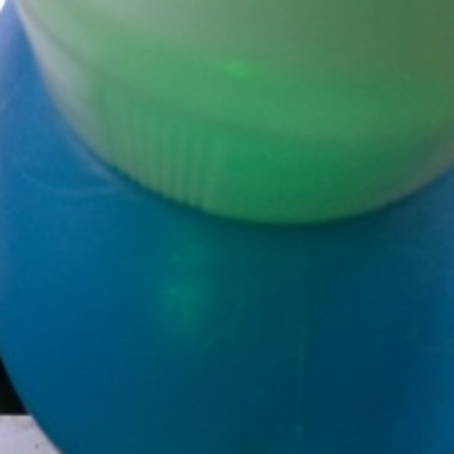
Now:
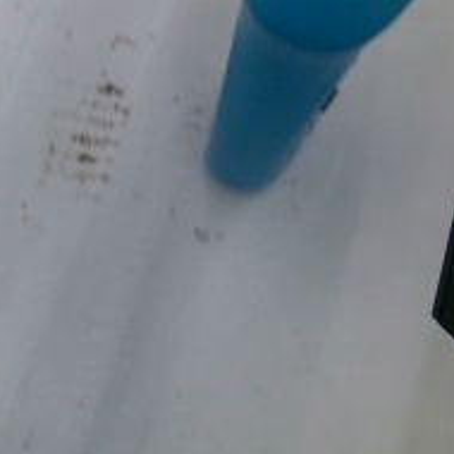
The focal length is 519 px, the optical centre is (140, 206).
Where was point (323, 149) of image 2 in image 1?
hidden
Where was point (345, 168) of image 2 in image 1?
hidden
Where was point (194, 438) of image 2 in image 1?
out of view
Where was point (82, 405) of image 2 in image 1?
out of view
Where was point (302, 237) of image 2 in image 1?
out of view
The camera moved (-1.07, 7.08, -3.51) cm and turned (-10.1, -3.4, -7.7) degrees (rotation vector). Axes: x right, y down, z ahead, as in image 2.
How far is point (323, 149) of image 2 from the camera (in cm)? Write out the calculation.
In image 1: hidden, so can't triangulate
Estimated depth ≈ 29.6 cm
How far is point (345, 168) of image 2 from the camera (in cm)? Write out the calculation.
In image 1: hidden, so can't triangulate
Estimated depth ≈ 29.2 cm
